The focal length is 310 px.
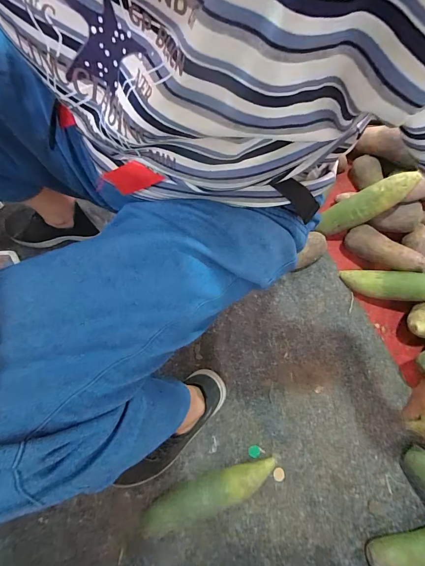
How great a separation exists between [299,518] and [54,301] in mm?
555

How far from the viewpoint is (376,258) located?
2.108ft

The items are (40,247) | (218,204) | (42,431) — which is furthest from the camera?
(40,247)

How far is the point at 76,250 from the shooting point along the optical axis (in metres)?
0.224

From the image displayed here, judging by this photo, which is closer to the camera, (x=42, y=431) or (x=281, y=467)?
(x=42, y=431)

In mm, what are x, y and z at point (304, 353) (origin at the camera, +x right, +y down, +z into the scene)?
(184, 141, 622)

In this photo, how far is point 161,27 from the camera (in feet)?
0.562

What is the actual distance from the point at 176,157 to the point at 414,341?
627 millimetres

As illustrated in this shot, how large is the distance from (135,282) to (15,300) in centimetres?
7.4

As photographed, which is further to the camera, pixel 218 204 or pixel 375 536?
pixel 375 536

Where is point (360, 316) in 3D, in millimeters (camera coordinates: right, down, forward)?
(304, 69, 640)

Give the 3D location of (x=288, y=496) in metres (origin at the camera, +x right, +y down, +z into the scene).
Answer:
(0.131, 0.366, 0.534)

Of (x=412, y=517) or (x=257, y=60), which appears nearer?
(x=257, y=60)

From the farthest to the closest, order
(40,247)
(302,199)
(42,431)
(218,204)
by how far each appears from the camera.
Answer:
1. (40,247)
2. (302,199)
3. (218,204)
4. (42,431)

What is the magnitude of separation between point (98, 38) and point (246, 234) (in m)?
0.179

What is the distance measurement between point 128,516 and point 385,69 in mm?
647

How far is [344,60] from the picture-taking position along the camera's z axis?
0.475 ft

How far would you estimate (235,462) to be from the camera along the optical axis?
0.543 meters

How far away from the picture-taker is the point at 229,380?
0.600m

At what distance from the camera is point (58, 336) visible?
0.186 m

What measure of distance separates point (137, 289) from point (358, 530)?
22.99 inches

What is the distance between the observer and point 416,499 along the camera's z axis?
0.535 metres

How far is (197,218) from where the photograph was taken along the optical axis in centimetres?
28.2
